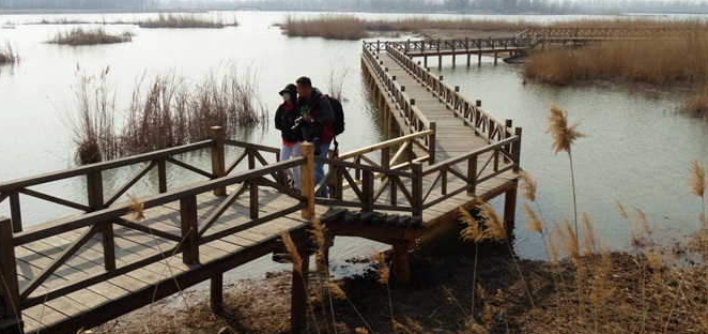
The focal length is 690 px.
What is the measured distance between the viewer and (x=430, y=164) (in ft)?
39.5

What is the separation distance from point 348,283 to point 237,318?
1.72 metres

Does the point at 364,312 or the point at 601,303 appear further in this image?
the point at 364,312

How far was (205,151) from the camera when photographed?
18.1m

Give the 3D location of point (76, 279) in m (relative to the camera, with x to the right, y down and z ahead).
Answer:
(-2.14, 0.87, 5.28)

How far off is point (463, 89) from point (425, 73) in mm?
5287

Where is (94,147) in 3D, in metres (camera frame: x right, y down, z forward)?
(-5.87, -0.45, 15.47)

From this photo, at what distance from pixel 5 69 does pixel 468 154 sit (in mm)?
29610

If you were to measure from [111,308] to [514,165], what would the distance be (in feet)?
25.7

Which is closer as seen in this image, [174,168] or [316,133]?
[316,133]

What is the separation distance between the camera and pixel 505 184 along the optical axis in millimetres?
11030

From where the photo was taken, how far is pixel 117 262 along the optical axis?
5.72m

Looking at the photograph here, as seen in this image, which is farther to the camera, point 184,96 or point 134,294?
point 184,96

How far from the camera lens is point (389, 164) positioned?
9.84 m

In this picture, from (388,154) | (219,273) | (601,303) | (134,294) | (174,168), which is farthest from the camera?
(174,168)

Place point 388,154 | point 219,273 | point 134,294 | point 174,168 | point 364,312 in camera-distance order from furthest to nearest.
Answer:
point 174,168 > point 388,154 > point 364,312 > point 219,273 > point 134,294

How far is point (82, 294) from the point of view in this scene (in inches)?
213

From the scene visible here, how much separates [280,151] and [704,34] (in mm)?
30617

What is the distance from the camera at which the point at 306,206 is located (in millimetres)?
7002

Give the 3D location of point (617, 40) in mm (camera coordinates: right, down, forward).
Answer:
(13724, -6605, 36116)

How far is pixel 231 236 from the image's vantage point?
6709 mm

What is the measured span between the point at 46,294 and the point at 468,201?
244 inches

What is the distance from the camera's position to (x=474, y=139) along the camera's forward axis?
567 inches
